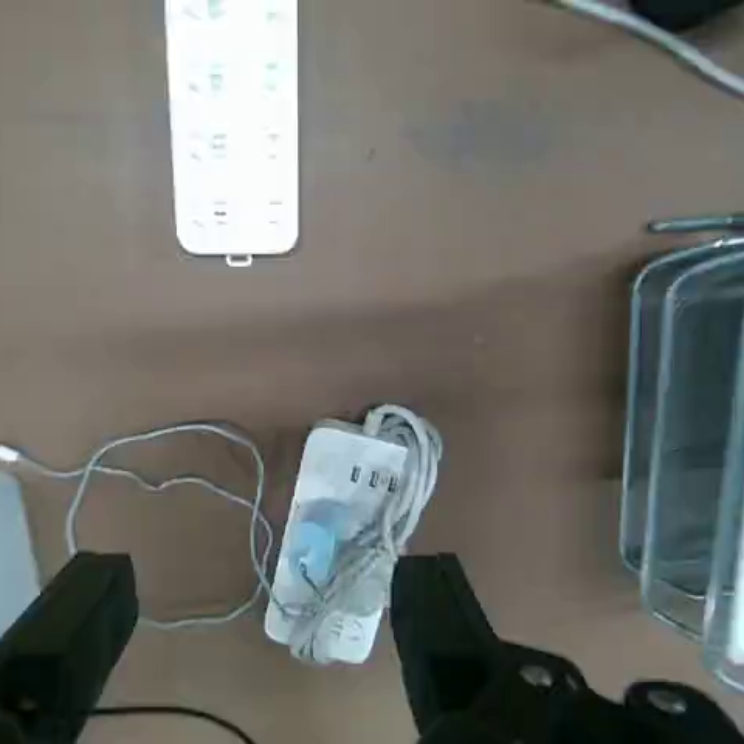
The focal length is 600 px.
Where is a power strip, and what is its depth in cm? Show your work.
Position in the image: (230, 47)
Edges: (170, 133), (296, 132)
Span in pixels = √((296 - 170)² + (133 - 132)²) = 126 px
Real span ≈ 8.0 cm
Distance = focal length × real span / span in pixels = 600 × 8.0 / 126 = 38.1 cm
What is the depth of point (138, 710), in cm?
51.3
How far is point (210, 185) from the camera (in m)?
0.389
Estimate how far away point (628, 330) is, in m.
0.468
